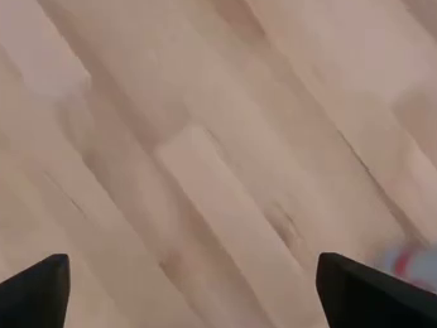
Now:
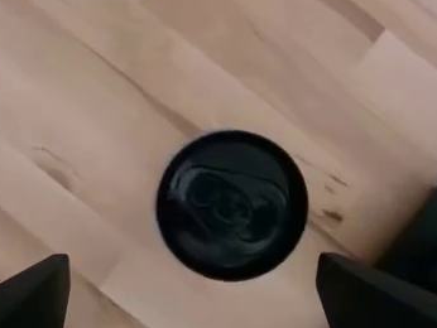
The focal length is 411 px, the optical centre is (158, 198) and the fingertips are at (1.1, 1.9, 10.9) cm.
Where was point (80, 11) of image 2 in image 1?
[339, 101]
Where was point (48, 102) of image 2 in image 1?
[292, 166]
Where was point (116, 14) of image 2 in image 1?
[369, 112]
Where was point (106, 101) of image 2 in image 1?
[342, 180]
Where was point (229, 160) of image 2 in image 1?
out of view
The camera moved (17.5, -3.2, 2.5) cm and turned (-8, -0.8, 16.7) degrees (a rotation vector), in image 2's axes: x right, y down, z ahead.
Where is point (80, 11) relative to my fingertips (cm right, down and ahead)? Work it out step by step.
Match in image 1: (339, 101)
Lens distortion: small
Without the rotation = (339, 101) rotated by (8, 0.8, -16.7) degrees = (309, -15)
Shift in x = 309 - 80 = 229 px
Pixels from centre = 309 - 158 = 151 px
Depth = (focal length * move right - pixels from centre * move ahead) / shift = (411 * 17.5 - 151 * 2.5) / 229 = (7192.5 - 377.5) / 229 = 6815 / 229 = 29.8 cm
Right of the camera = (x - centre x) * depth / focal length = (80 - 158) * 29.8 / 411 = -5.7 cm
Down from the camera = (y - centre y) * depth / focal length = (11 - 198) * 29.8 / 411 = -13.6 cm
From the fingertips = (right, down, depth) - fingertips = (-5.7, -13.6, 29.8) - (1.1, 1.9, 10.9) = (-6.8, -15.5, 18.9) cm
Between the fingers? no
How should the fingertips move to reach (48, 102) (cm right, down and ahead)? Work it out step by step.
Match in image 1: (292, 166)
Lens distortion: small
Without the rotation = (292, 166) rotated by (8, 0.8, -16.7) degrees = (278, 68)
Shift in x = 278 - 48 = 230 px
Pixels from centre = 278 - 158 = 120 px
Depth = (focal length * move right - pixels from centre * move ahead) / shift = (411 * 17.5 - 120 * 2.5) / 230 = (7192.5 - 300) / 230 = 6892.5 / 230 = 30.0 cm
Right of the camera = (x - centre x) * depth / focal length = (48 - 158) * 30.0 / 411 = -8.0 cm
Down from the camera = (y - centre y) * depth / focal length = (102 - 198) * 30.0 / 411 = -7.0 cm
From the fingertips = (right, down, depth) - fingertips = (-8.0, -7.0, 30.0) - (1.1, 1.9, 10.9) = (-9.1, -8.9, 19.1) cm
Between the fingers? no
